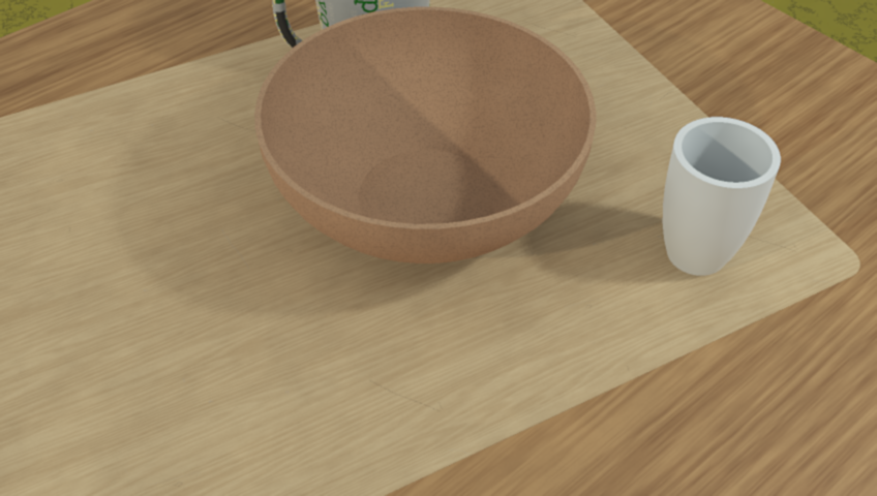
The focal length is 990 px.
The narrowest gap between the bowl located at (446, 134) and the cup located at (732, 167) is 2.0 inches.
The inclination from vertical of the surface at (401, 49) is 22°.
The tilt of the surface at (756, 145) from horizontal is 90°.
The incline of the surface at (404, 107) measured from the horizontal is 40°.
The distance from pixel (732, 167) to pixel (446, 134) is 8.4 inches.
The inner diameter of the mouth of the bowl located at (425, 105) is 8.5 inches.
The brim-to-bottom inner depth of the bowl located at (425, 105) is 3.3 inches.
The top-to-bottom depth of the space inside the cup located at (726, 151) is 3.4 inches.
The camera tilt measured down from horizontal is 48°.
